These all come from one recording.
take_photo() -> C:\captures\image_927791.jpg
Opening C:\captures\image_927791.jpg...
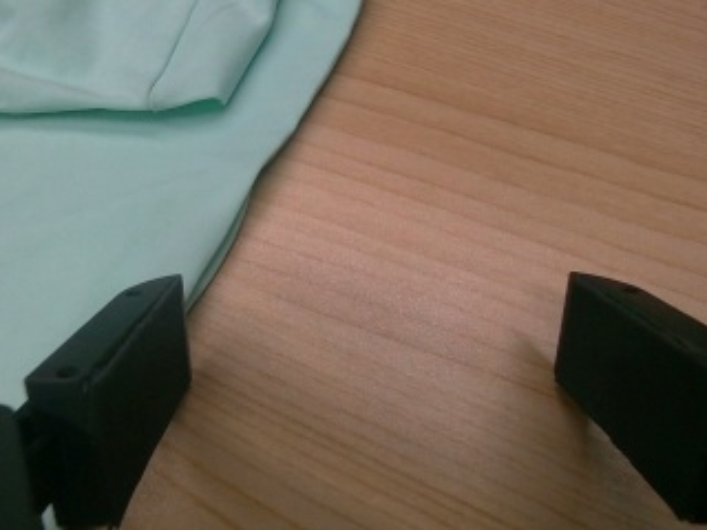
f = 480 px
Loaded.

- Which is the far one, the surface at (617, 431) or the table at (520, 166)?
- The table at (520, 166)
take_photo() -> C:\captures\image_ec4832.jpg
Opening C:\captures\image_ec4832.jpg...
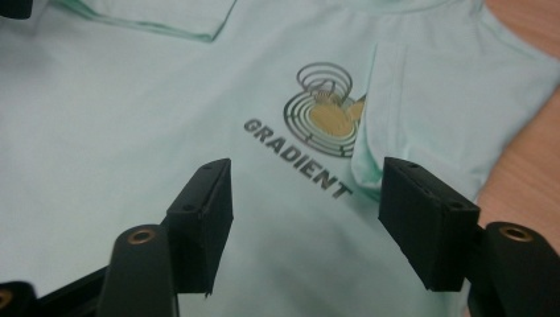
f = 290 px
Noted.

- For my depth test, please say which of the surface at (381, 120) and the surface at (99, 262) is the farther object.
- The surface at (381, 120)
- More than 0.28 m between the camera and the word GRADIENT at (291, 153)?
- No
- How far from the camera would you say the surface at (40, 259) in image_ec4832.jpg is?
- 0.125 m
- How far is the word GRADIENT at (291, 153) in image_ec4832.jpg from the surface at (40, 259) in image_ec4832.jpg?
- 0.124 m
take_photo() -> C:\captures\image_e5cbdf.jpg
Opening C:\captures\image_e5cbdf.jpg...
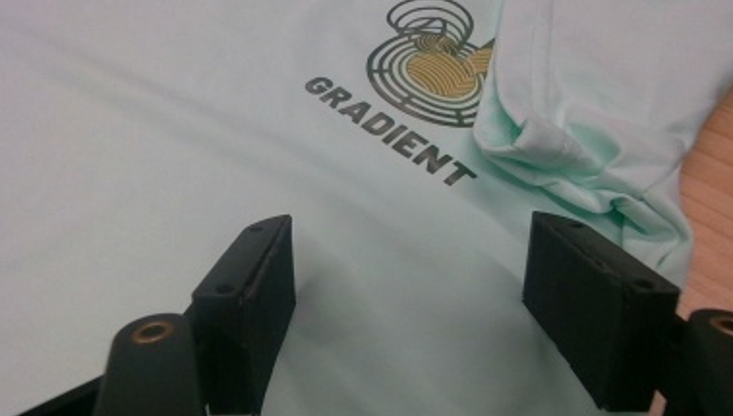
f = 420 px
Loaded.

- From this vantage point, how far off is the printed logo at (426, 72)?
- 0.149 m
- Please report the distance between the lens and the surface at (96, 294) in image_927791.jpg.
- 0.108 m
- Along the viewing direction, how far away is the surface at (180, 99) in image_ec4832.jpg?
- 0.174 m
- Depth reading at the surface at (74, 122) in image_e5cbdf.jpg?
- 0.143 m
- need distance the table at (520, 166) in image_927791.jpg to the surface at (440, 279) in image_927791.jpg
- 0.043 m
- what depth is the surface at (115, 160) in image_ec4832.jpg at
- 0.152 m
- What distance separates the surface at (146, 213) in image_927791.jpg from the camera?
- 0.119 m
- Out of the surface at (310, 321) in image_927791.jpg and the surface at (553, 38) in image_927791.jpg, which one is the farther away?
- The surface at (553, 38) in image_927791.jpg
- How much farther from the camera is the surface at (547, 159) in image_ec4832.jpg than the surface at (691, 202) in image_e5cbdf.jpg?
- 0.033 m
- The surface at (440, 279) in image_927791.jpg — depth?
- 0.116 m
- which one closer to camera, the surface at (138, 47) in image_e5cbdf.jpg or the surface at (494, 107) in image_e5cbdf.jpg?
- The surface at (494, 107) in image_e5cbdf.jpg
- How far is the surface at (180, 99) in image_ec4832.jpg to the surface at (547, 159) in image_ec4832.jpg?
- 0.208 m
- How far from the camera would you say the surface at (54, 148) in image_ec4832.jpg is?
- 0.156 m
